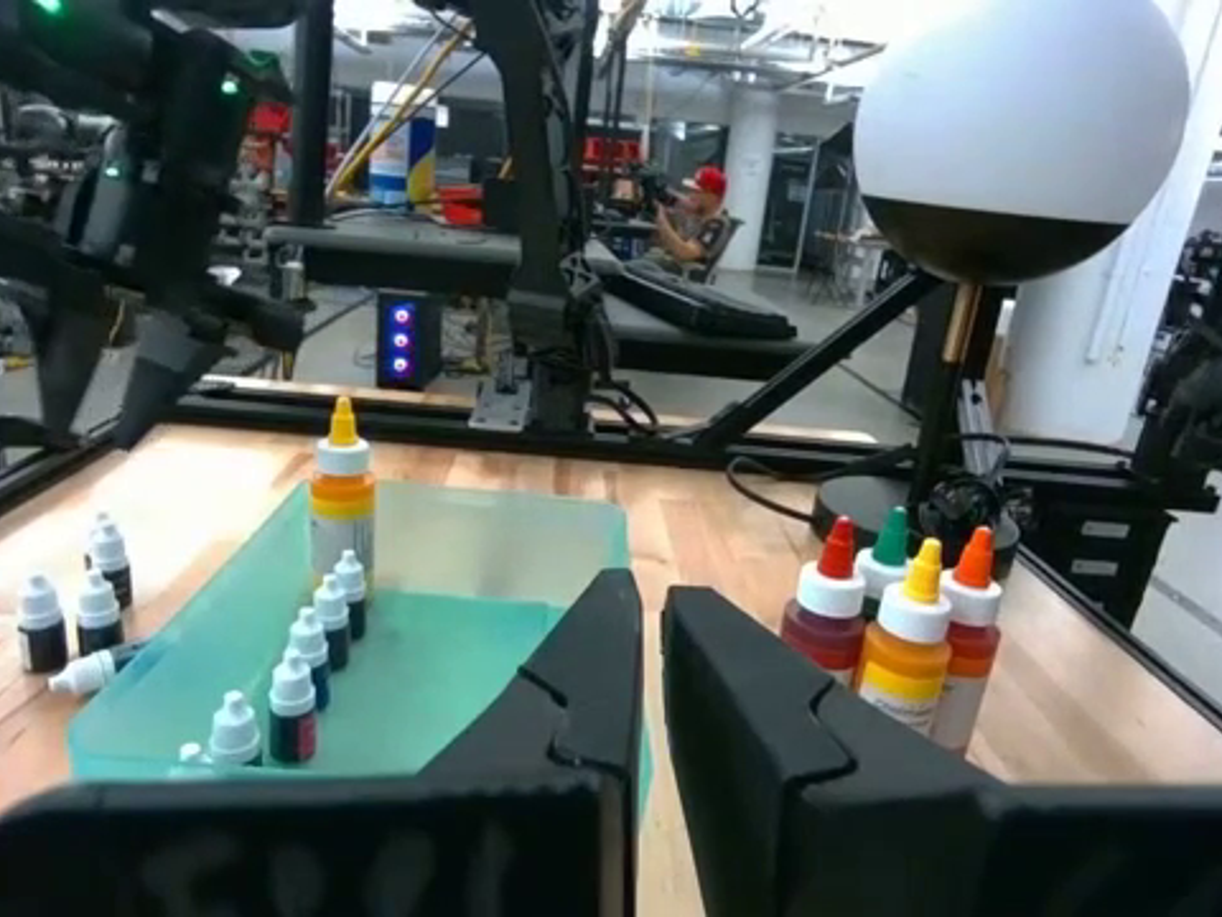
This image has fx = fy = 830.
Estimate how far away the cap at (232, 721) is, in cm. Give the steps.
Real size ≈ 3.2 cm
Edges: (232, 691), (232, 762)
Size in the image = 762 − 691 = 71 px
Distance from the camera = focal length × real size ÷ size in the image = 830 × 3.2 ÷ 71 = 37.4 cm
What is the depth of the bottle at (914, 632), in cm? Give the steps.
Real size ≈ 3.1 cm
Edges: (876, 624), (946, 640)
Size in the image = √((946 − 876)² + (640 − 624)²) = 72 px
Distance from the camera = focal length × real size ÷ size in the image = 830 × 3.1 ÷ 72 = 35.7 cm
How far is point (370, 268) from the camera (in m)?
1.251
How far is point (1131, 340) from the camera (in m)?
3.392
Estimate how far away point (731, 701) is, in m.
0.072
